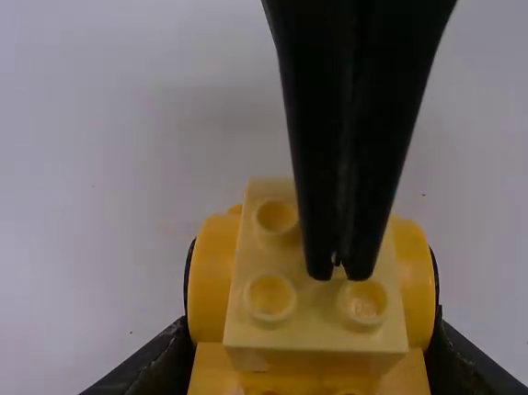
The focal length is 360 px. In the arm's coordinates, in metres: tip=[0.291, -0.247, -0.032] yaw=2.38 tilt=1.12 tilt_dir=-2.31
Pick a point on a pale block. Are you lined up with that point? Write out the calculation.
Pale block: at (318, 335)
Going straight down, the gripper lands at: (304, 338)
Offset right in the picture: about 0.003 m
Offset up in the picture: about -0.009 m
Picture right, in the arm's axes = (cos(yaw), sin(yaw)) = (cos(2.38), sin(2.38)) = (-0.724, 0.690)
Picture up, in the arm's axes = (-sin(yaw), cos(yaw)) = (-0.690, -0.724)
Move = offset right * picture right + offset up * picture up = 0.003 * (-0.724, 0.690) + (-0.009) * (-0.690, -0.724) = (0.004, 0.009) m
Target = tip + move = (0.291, -0.247) + (0.004, 0.009) = (0.295, -0.238) m
Length of the move = sqrt(0.004^2 + 0.009^2) = 0.010 m
Lined up (within 0.02 m)? 0.010 < 0.02, so yes
